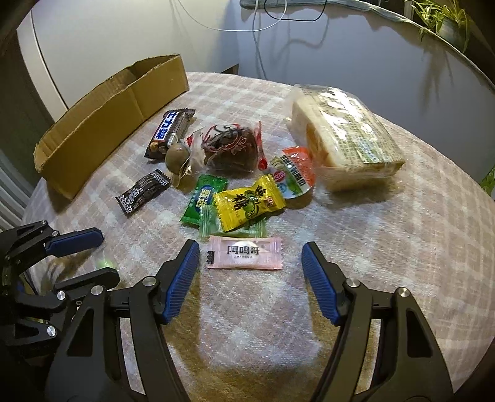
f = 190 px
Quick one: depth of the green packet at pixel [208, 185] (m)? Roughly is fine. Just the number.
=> 0.15
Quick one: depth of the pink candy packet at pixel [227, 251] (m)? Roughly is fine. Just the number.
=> 0.12
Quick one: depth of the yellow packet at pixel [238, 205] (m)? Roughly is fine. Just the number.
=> 0.13
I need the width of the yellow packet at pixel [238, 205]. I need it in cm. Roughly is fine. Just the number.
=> 2
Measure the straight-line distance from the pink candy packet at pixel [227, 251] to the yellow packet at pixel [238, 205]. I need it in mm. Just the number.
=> 32
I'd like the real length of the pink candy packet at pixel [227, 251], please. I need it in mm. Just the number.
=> 48
